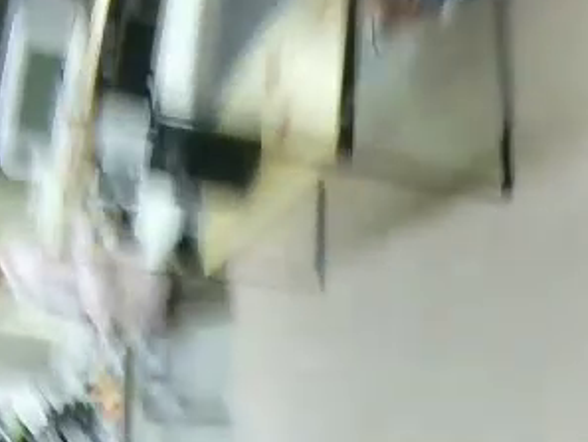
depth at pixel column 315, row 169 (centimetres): 55
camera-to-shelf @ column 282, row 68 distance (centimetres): 67
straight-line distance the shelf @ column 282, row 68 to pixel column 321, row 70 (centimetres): 11
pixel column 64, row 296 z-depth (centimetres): 247
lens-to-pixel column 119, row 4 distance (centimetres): 54
